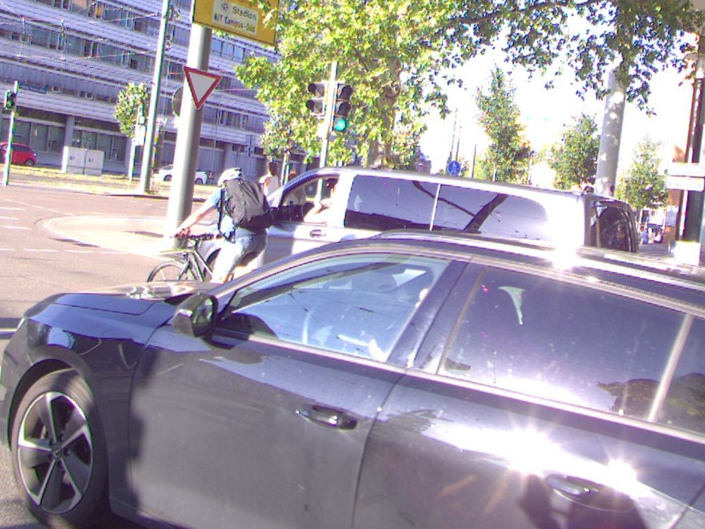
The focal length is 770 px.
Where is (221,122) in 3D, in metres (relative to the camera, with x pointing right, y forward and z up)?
(-12.92, 78.44, 13.85)

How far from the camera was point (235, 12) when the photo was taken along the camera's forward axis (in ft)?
49.3

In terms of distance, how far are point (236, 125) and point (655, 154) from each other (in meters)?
44.4

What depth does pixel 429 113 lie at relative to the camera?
16754 millimetres

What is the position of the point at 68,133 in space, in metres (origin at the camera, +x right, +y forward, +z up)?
(-23.52, 66.45, 10.70)

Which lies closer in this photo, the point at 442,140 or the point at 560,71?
the point at 560,71

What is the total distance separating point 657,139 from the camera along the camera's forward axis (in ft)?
168

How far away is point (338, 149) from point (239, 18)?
3.13m

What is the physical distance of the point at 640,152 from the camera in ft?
169

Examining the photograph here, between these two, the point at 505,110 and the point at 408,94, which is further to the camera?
the point at 505,110

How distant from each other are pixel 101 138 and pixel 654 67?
5780 centimetres

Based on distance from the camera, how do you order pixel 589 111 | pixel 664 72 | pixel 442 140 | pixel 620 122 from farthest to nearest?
1. pixel 442 140
2. pixel 589 111
3. pixel 620 122
4. pixel 664 72

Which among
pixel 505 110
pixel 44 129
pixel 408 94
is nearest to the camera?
pixel 408 94

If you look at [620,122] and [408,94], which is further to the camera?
[620,122]

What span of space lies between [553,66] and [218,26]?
9356 mm

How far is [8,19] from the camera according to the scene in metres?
60.7

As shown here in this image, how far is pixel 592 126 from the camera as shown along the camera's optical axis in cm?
4382

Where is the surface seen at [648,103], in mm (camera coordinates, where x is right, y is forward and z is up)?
(7652, 18961, 3974)

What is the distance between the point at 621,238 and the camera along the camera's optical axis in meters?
7.09

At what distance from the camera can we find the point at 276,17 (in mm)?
15733

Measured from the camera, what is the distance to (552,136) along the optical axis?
156 feet

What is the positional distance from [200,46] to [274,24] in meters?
62.6

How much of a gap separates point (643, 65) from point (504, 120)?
1881 centimetres
